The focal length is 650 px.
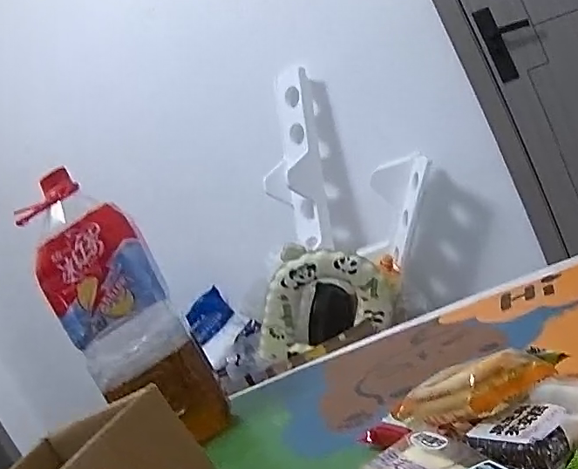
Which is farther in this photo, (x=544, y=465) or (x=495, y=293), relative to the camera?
(x=495, y=293)

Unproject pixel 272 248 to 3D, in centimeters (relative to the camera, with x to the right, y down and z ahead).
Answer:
(-5.4, 4.3, 216.1)

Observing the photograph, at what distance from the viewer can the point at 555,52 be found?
171.3 centimetres

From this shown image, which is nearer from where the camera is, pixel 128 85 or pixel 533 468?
pixel 533 468

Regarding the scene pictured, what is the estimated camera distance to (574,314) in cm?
43.0

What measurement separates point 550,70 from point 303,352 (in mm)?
1067

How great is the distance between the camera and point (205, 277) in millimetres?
2276

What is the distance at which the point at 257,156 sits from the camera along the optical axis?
2.102 metres

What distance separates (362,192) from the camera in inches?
79.08

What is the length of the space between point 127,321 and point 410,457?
0.358 meters

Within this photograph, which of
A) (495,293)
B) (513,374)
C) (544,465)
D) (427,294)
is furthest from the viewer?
(427,294)

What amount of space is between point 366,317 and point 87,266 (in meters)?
1.288

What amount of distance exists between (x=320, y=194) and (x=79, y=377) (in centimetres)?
136.0

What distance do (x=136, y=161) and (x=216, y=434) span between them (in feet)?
5.876

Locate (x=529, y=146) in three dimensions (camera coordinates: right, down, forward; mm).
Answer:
(680, -271, 1801)

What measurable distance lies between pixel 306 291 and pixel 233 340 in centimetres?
47.6

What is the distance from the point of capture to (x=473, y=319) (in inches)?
20.47

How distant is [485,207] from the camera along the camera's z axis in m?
1.889

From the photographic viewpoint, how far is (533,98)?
176.4 centimetres

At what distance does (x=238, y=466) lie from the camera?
1.598ft

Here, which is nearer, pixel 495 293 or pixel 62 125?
pixel 495 293

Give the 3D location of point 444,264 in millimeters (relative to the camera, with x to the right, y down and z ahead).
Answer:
(476, 90, 1973)

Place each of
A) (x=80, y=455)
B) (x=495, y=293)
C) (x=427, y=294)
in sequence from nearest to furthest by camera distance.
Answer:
(x=80, y=455)
(x=495, y=293)
(x=427, y=294)
